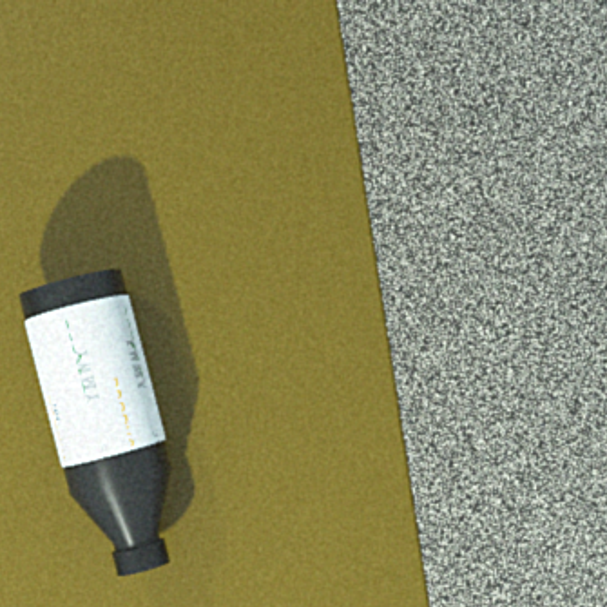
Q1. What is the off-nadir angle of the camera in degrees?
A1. Approximately 4 deg.

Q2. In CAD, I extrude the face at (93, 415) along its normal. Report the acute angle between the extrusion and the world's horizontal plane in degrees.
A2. Approximately 83 deg.

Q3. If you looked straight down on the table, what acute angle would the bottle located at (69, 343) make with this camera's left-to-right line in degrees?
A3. Approximately 75 deg.

